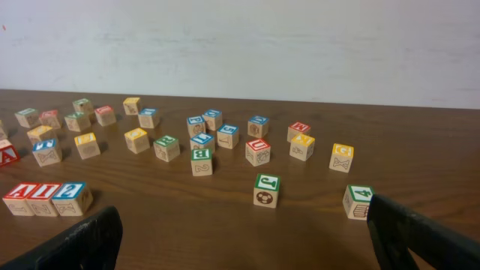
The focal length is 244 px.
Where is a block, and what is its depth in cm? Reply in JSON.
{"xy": [17, 199], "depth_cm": 29.4}
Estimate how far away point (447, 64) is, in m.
0.525
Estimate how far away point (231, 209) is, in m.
0.316
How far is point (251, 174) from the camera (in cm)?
37.5
